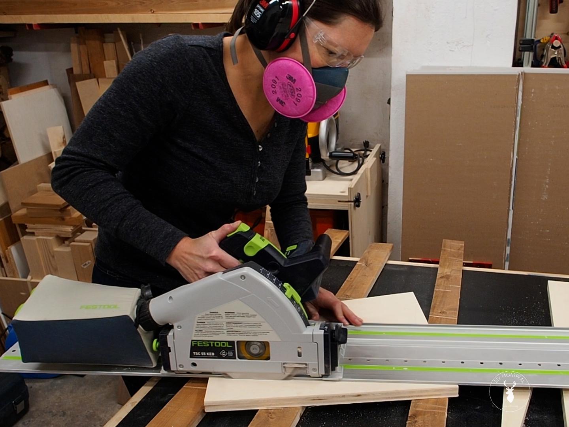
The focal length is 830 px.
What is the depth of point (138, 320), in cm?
152.1
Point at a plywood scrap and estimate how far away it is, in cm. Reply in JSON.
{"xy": [27, 87], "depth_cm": 283.4}
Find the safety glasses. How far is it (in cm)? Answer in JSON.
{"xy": [330, 48], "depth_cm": 148.8}
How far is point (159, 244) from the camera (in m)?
1.493
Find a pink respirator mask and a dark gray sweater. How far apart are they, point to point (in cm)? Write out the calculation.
Pink respirator mask: at (301, 85), depth ~ 148.6 cm
Dark gray sweater: at (177, 161), depth ~ 156.1 cm
Difference across the image ~ 26.7 cm
Depth difference = 156.1 - 148.6 = 7.5 cm
Straight-line distance = sqrt(difference across the image**2 + depth difference**2) = sqrt(26.7**2 + 7.5**2) = 27.7 cm
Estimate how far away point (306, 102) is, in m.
1.504
